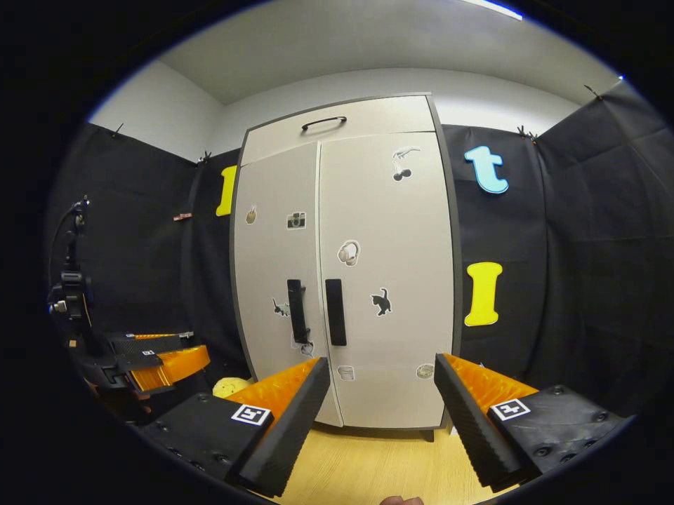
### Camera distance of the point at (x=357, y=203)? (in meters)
~0.437m.

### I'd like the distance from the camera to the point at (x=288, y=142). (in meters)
~0.504m.

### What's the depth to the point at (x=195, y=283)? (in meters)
~0.990m.

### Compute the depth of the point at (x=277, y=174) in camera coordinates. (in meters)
~0.496m.

